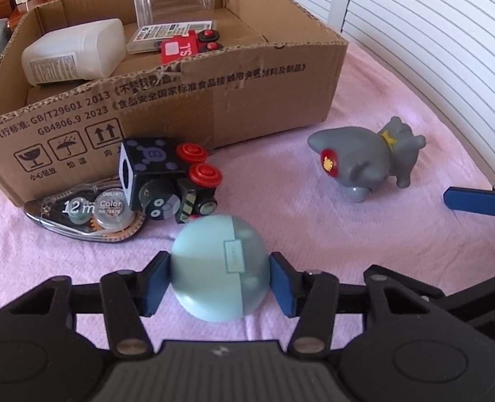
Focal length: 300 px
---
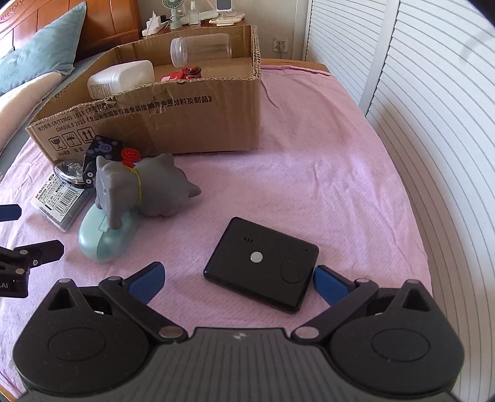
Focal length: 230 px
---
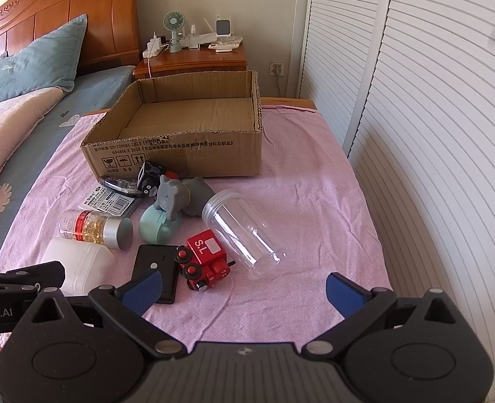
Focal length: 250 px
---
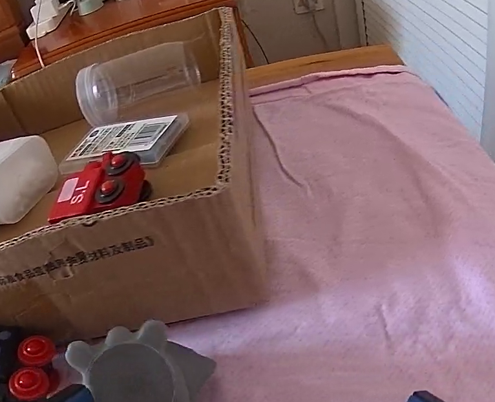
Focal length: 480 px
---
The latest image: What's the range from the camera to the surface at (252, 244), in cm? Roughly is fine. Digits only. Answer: 21
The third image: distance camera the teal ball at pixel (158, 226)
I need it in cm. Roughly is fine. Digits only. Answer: 28
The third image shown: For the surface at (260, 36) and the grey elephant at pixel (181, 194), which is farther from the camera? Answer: surface at (260, 36)
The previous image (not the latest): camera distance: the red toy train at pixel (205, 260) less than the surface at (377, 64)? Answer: Yes
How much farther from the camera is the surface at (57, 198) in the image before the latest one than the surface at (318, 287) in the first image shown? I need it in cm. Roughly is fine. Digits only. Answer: 24
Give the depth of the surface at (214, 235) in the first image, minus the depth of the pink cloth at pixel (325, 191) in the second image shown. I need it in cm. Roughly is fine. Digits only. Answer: -4
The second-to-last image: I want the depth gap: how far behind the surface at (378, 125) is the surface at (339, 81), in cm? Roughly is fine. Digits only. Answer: 27
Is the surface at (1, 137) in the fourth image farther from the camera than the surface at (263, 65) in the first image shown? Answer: Yes
